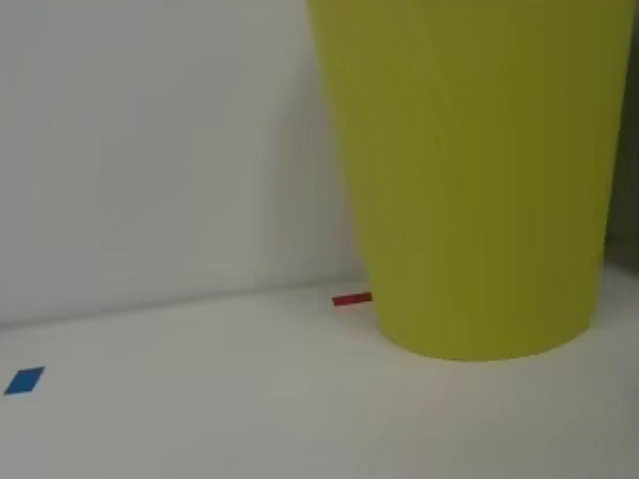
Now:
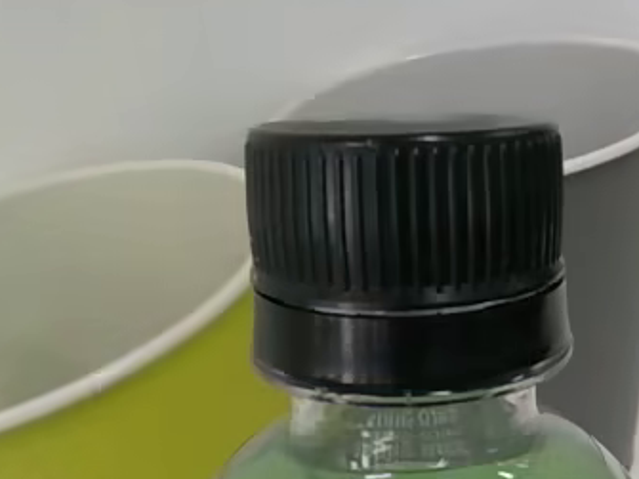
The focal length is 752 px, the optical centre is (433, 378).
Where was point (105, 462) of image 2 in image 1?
[520, 22]
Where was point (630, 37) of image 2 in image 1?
out of view
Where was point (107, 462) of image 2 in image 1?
[521, 22]
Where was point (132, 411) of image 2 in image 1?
out of view
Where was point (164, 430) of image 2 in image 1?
[557, 18]
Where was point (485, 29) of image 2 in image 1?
out of view
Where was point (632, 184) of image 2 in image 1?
out of view
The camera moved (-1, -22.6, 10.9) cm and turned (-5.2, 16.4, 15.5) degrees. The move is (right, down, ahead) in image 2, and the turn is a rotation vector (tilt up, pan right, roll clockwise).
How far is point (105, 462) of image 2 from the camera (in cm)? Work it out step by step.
Same point in image 1: (520, 22)
Lens distortion: small
Corrected for the turn = (520, 22) rotated by (5.2, -16.4, -15.5) degrees = (188, -57)
Disparity in y = -57 - 462 = -519 px
Pixels from centre = -57 - 378 = -435 px
Depth = (focal length × move down - pixels from centre × move ahead) / disparity = (752 × (-22.6) - (-435) × 10.9) / (-519) = (-16995.2 - (-4741.5)) / (-519) = -12253.7 / (-519) = 23.6 cm
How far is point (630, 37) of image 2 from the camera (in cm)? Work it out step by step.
Same point in image 1: out of view, so can't triangulate
Depth by eye ≈ 52.2 cm
